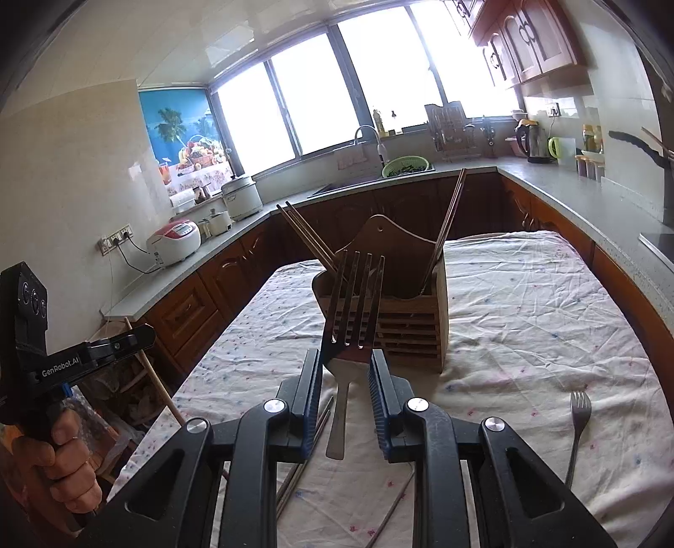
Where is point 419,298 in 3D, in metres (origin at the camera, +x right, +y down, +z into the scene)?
(0.078, 0.009, 0.255)

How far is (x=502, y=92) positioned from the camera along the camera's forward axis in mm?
1256

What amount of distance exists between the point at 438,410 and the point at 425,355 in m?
0.236

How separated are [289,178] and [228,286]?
4.073ft

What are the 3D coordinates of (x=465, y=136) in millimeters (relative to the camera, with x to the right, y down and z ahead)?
(795, -990, 1330)

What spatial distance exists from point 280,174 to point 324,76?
0.979 metres

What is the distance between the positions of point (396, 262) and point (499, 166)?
3.938 feet

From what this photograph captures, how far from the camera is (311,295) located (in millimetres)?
566

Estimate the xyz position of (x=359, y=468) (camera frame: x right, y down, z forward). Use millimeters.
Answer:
(18, 185, 221)

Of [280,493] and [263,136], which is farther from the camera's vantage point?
[263,136]

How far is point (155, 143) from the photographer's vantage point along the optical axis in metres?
1.366

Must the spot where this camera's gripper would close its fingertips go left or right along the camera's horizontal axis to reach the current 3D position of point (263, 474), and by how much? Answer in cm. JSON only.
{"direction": "left", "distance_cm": 2.1}

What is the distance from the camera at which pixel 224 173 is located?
2.123 m

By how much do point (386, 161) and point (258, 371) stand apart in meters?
1.646

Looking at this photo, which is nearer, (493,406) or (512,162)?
(493,406)

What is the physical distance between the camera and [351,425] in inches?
10.71

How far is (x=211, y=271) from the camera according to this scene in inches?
46.59

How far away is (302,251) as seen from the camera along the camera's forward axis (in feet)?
5.703

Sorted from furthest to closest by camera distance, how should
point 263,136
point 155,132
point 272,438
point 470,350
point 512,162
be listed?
point 263,136 > point 155,132 > point 512,162 > point 470,350 > point 272,438

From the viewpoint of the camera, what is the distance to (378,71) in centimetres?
150.7

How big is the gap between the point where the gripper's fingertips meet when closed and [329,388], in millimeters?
224

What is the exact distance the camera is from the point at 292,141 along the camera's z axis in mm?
2021

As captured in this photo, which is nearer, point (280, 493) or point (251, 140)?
point (280, 493)

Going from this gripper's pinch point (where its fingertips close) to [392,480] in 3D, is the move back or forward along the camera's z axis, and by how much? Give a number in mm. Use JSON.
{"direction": "forward", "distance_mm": 71}

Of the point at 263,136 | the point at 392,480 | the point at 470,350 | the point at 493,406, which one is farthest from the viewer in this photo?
the point at 263,136

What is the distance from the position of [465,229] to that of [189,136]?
7.484 ft

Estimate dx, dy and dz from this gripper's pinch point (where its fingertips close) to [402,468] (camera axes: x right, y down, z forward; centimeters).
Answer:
(5.9, 14.1, 8.0)
